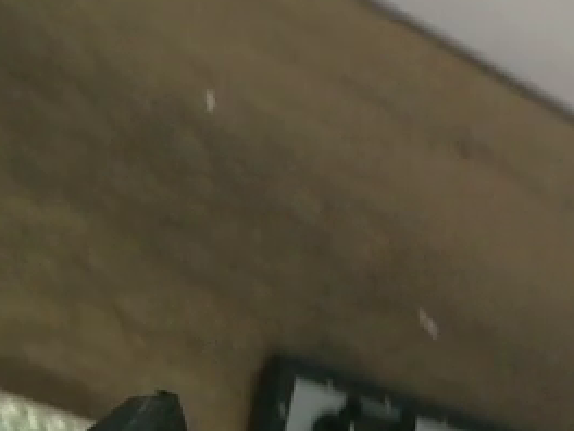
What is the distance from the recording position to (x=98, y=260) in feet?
1.434

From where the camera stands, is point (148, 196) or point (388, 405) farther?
point (148, 196)

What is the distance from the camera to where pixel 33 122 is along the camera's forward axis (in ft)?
1.530

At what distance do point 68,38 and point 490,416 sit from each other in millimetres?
318

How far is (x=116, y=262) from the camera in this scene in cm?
44.0

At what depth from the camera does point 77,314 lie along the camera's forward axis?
0.418 m

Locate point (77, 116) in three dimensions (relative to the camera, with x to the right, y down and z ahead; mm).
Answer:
(-110, -54, 477)

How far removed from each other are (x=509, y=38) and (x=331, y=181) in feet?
0.734

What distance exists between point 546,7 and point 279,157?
252 millimetres

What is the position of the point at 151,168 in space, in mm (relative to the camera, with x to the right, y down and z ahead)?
(-71, -26, 477)

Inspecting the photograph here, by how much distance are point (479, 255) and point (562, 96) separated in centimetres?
21.0

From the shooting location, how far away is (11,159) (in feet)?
1.475

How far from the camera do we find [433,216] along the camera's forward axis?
532 millimetres

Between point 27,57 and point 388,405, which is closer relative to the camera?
point 388,405

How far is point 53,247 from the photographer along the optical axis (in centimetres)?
43.3

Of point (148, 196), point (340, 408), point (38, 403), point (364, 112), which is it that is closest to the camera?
point (38, 403)

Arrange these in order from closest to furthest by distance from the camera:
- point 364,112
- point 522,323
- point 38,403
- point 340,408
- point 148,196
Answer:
point 38,403 < point 340,408 < point 148,196 < point 522,323 < point 364,112

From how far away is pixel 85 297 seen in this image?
0.425 meters

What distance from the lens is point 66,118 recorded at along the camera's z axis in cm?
47.5

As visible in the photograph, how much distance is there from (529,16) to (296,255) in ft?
0.933

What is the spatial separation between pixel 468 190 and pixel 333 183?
0.328ft

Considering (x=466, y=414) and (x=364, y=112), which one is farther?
(x=364, y=112)

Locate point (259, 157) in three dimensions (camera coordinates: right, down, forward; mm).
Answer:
(-15, -34, 508)
